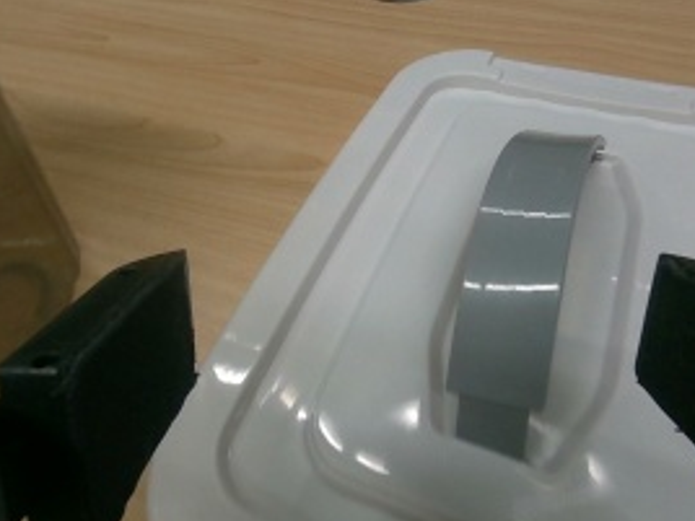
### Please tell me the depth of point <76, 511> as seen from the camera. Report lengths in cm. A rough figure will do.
6 centimetres

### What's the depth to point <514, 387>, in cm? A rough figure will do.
14 centimetres

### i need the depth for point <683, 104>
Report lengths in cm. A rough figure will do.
23 centimetres

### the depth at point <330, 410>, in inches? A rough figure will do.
6 inches

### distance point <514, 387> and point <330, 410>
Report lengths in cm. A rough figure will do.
5 centimetres

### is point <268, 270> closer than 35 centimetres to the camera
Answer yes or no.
yes

